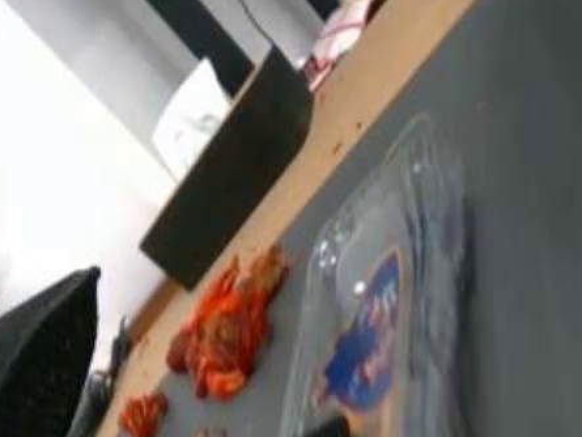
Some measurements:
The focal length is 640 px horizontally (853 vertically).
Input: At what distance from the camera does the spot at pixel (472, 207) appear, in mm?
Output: 336
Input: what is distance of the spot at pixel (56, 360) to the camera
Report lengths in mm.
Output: 101
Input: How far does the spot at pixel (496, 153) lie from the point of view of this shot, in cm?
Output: 34.5
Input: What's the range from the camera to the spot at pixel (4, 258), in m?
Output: 0.984
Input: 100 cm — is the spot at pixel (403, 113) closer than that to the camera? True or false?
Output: True
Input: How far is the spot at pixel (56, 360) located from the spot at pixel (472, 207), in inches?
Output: 10.7
